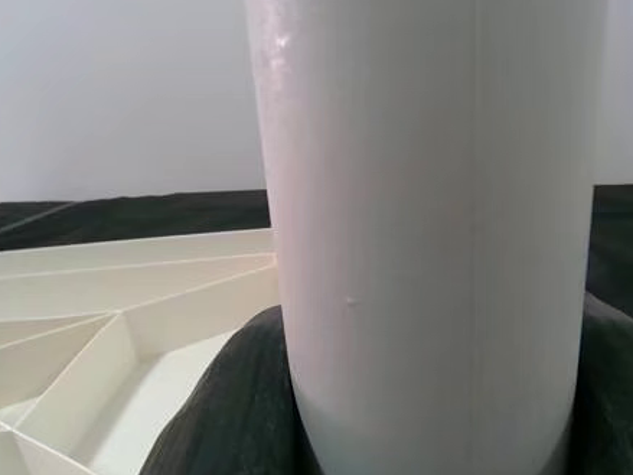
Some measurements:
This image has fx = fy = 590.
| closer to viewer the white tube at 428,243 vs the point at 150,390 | The white tube at 428,243. |
